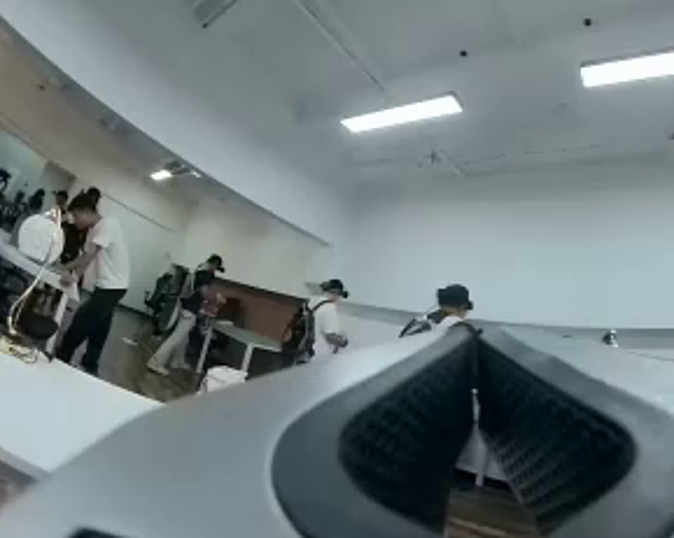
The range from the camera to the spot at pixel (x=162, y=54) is three hundred two centimetres.
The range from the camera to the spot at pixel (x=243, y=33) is three hundred twenty-six centimetres.
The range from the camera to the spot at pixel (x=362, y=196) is four hundred seventy-nine centimetres.
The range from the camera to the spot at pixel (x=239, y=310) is six hundred eighteen centimetres.
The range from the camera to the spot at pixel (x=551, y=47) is one hundred ninety-four centimetres.
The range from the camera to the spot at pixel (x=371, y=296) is four hundred twenty-five centimetres.
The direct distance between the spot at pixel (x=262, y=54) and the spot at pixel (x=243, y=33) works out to thirty centimetres.
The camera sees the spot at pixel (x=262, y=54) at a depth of three hundred forty-eight centimetres.
